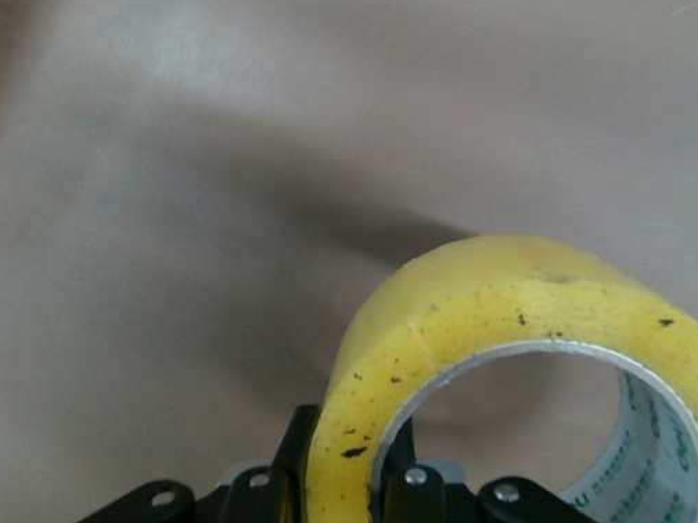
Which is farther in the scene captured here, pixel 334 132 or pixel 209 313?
pixel 209 313

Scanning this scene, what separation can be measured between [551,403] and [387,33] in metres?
0.188

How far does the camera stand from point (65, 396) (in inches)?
12.11

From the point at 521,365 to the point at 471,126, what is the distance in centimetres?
11.2

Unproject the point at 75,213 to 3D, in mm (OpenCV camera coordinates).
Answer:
(-146, -26, 296)

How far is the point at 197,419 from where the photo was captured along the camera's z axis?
285 millimetres

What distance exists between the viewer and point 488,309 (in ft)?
0.372

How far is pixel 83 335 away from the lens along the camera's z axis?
30.3 cm

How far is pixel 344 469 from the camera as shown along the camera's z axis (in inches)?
4.85

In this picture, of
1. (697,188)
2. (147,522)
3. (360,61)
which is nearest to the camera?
(147,522)

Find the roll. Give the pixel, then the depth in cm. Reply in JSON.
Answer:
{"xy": [553, 389], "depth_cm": 23.8}

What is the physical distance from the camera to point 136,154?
289 millimetres

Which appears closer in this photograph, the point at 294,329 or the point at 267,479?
the point at 267,479

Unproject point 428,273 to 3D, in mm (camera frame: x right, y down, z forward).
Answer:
(21, 3, 140)

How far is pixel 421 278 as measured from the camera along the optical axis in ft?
0.459

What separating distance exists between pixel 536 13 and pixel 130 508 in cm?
23.9

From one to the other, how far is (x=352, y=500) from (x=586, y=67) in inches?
8.03

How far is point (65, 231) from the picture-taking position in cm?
29.8
